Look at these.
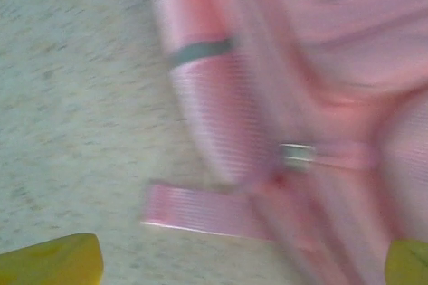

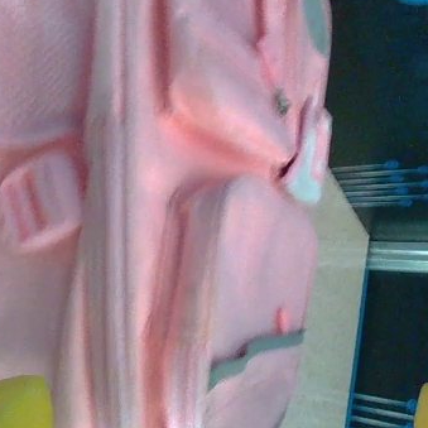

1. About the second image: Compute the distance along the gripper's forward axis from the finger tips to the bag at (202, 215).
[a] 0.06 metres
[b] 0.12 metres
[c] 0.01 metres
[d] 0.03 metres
[b] 0.12 metres
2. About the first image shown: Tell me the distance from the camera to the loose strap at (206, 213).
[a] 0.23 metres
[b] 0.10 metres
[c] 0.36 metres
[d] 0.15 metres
[a] 0.23 metres
